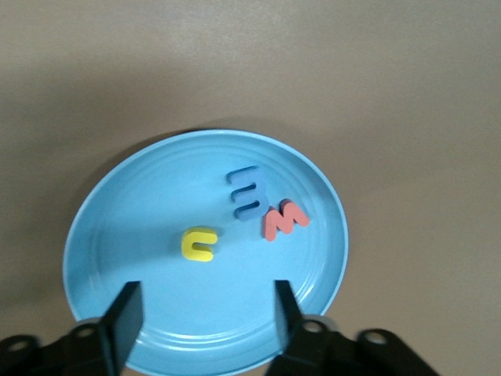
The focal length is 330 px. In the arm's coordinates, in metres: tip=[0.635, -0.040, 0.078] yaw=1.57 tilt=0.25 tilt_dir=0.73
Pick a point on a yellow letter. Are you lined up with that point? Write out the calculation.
Yellow letter: pixel (196, 240)
Going straight down, the gripper lands at: (196, 228)
Gap right in the picture ≈ -0.001 m
Gap up in the picture ≈ -0.009 m
Picture right, in the arm's axes = (cos(yaw), sin(yaw)) = (cos(1.57), sin(1.57)) = (0.001, 1.000)
Picture up, in the arm's axes = (-sin(yaw), cos(yaw)) = (-1.000, 0.001)
Move = gap right × picture right + gap up × picture up = -0.001 × (0.001, 1.000) + (-0.009) × (-1.000, 0.001) = (0.009, -0.001) m
Target = tip + move = (0.635, -0.040) + (0.009, -0.001) = (0.644, -0.041) m
Distance to move = √(0.009² + (-0.001)²) = 0.009 m
Lined up (within 0.02 m)? 0.009 < 0.02, so yes
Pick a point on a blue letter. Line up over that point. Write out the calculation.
Blue letter: pixel (250, 193)
Going straight down, the gripper lands at: (196, 228)
Gap right in the picture ≈ 0.039 m
Gap up in the picture ≈ 0.021 m
Picture right, in the arm's axes = (cos(yaw), sin(yaw)) = (cos(1.57), sin(1.57)) = (0.001, 1.000)
Picture up, in the arm's axes = (-sin(yaw), cos(yaw)) = (-1.000, 0.001)
Move = gap right × picture right + gap up × picture up = 0.039 × (0.001, 1.000) + 0.021 × (-1.000, 0.001) = (-0.021, 0.039) m
Target = tip + move = (0.635, -0.040) + (-0.021, 0.039) = (0.614, -0.001) m
Distance to move = √((-0.021)² + 0.039²) = 0.044 m
Lined up already (within 0.02 m)? 0.044 ≥ 0.02, so no
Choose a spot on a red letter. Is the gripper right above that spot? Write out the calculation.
Red letter: pixel (284, 220)
Going straight down, the gripper lands at: (196, 228)
Gap right in the picture ≈ 0.064 m
Gap up in the picture ≈ 0.000 m
Picture right, in the arm's axes = (cos(yaw), sin(yaw)) = (cos(1.57), sin(1.57)) = (0.001, 1.000)
Picture up, in the arm's axes = (-sin(yaw), cos(yaw)) = (-1.000, 0.001)
Move = gap right × picture right + gap up × picture up = 0.064 × (0.001, 1.000) + 0.000 × (-1.000, 0.001) = (0.000, 0.064) m
Target = tip + move = (0.635, -0.040) + (0.000, 0.064) = (0.635, 0.024) m
Distance to move = √(0.000² + 0.064²) = 0.064 m
Lined up (within 0.02 m)? 0.064 ≥ 0.02, so no
